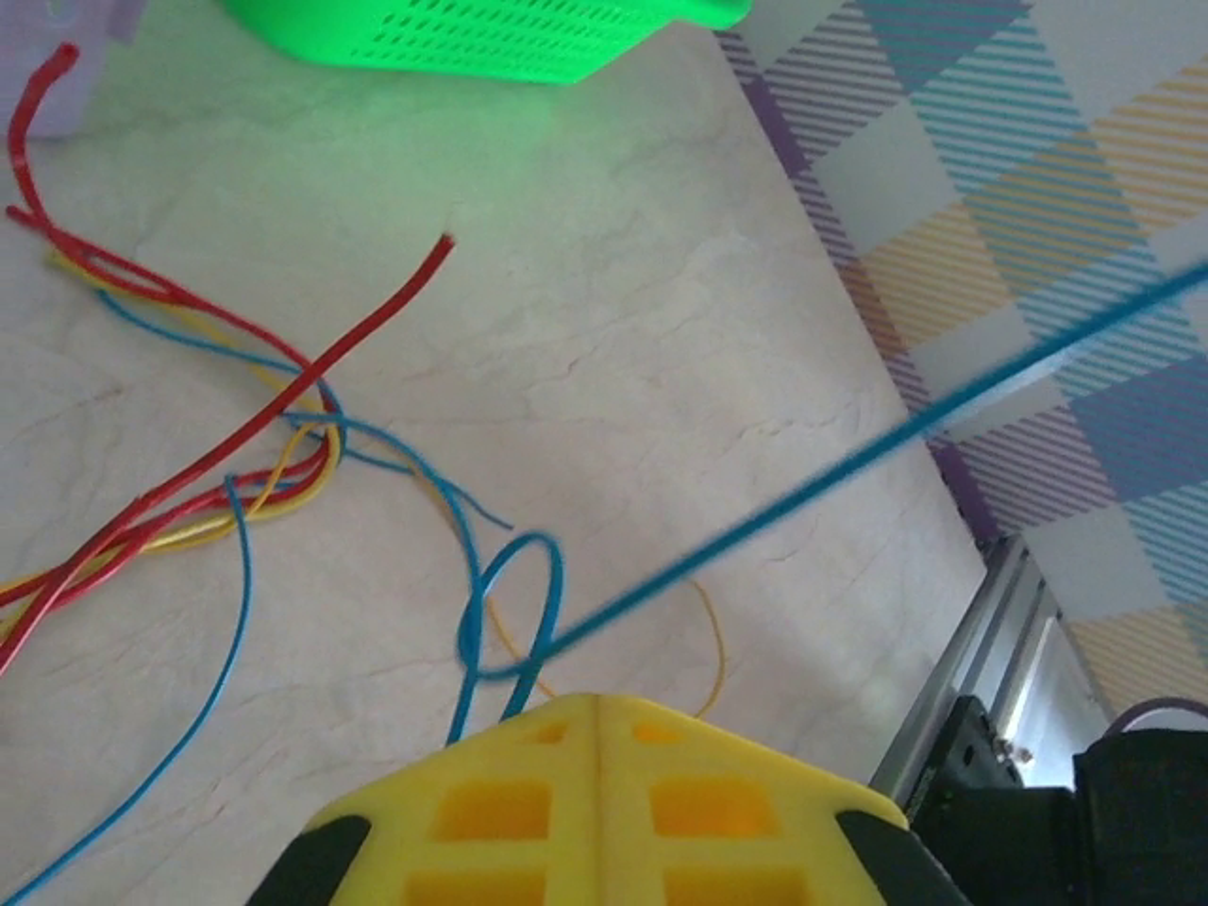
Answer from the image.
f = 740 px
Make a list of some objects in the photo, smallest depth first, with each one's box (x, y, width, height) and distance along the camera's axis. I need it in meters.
red wire: [0, 470, 313, 142], 0.188 m
checkered cloth: [719, 0, 489, 708], 0.546 m

